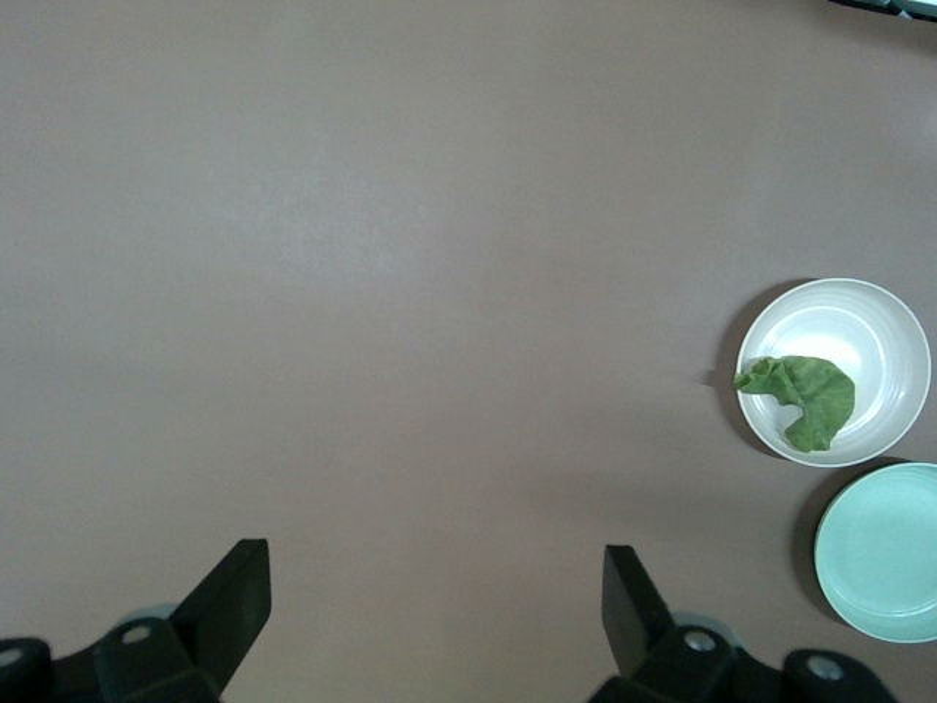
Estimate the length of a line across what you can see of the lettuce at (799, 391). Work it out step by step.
Actual size ≈ 10.8 cm
Endpoints: (768, 358), (838, 431)
Size in the image = √((838 - 768)² + (431 - 358)²) = 101 px
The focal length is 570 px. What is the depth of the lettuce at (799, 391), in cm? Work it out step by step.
Depth = focal length × actual size / size in the image = 570 × 10.8 / 101 = 61.0 cm
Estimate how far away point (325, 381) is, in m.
0.627
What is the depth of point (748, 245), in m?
0.600
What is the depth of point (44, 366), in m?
0.633
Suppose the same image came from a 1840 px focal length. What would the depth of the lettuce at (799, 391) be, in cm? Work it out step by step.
Depth = focal length × actual size / size in the image = 1840 × 10.8 / 101 = 196.8 cm
